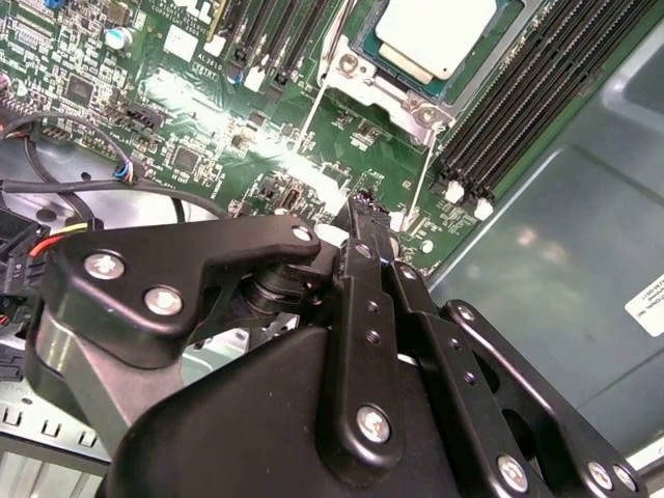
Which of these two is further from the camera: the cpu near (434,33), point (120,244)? Of the two, the cpu near (434,33) and point (120,244), the farther is the cpu near (434,33).
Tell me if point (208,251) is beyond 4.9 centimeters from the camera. Yes
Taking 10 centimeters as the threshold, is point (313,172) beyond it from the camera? Yes
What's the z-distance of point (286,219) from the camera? Along the camera's viewing axis, point (286,219) is 11.9 centimeters out.
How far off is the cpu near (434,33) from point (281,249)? The 3D distance between point (281,249) and the cpu near (434,33) comes to 13.7 centimeters.
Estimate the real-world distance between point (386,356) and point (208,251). The distance of point (386,356) from point (208,251) is about 4.3 centimeters.
